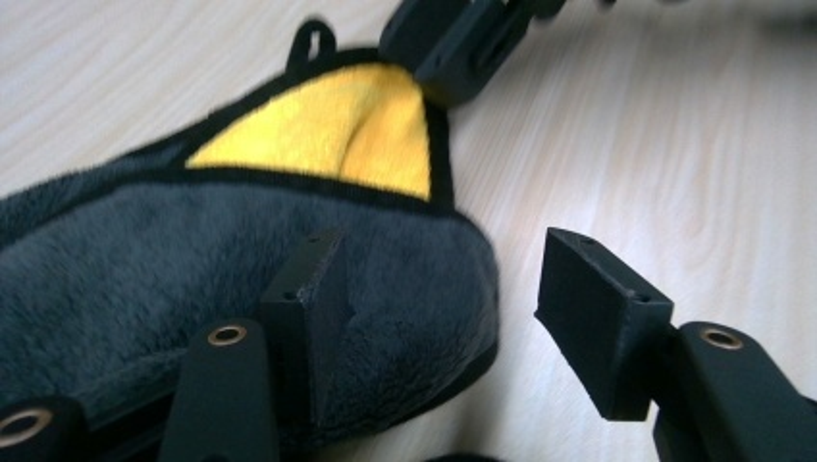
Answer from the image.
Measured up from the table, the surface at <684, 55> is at 0.0 centimetres.
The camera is 13.9 centimetres above the table.
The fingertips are 3.7 centimetres off the table.
